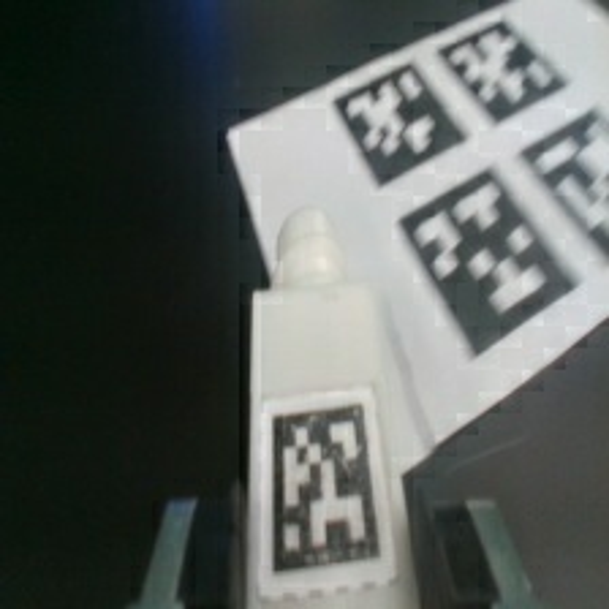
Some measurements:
depth to the marker board at x=436, y=191: 7.2 inches
the spot at pixel x=555, y=526 vs the spot at pixel x=55, y=335 nearer: The spot at pixel x=555, y=526
distant one of the spot at pixel x=210, y=142, the spot at pixel x=235, y=47: The spot at pixel x=235, y=47
the spot at pixel x=588, y=428 distance from viewpoint: 5.1 inches
spatial distance the spot at pixel x=131, y=474 to the spot at pixel x=235, y=47: 6.5 inches
dist the spot at pixel x=210, y=142 to the marker board at x=436, y=191: 4.2 inches
estimated depth of the spot at pixel x=131, y=474: 5.2 inches
